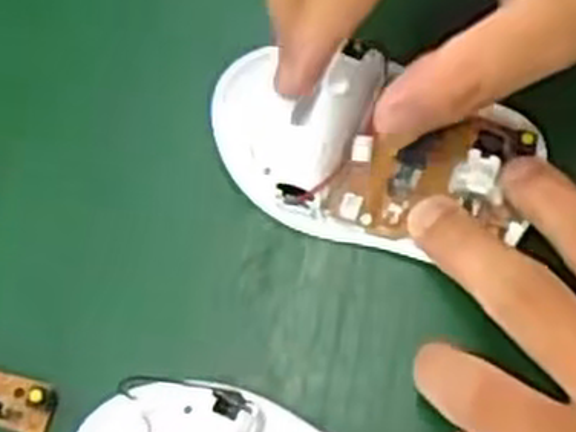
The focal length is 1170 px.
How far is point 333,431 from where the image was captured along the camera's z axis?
12.73 inches

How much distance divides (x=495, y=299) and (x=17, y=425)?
0.445 feet

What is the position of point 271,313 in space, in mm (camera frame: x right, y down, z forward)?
(-4, 28, 337)

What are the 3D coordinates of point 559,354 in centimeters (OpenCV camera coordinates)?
(6.8, 3.4, 28.6)

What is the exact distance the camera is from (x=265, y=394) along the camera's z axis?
329 mm

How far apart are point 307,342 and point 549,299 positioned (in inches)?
2.92

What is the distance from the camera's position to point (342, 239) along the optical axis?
0.341 m

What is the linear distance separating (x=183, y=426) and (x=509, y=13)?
0.456ft

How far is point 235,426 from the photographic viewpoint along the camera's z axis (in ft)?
1.024

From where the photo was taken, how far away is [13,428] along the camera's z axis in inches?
12.92

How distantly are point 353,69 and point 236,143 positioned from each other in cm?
4.1

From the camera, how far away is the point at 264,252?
34.2cm

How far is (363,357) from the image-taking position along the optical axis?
32.9 centimetres

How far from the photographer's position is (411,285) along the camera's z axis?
335 millimetres

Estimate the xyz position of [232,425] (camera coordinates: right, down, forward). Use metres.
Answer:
(-0.015, 0.055, 0.312)

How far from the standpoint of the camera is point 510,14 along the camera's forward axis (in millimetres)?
295

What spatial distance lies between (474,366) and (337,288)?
0.057m
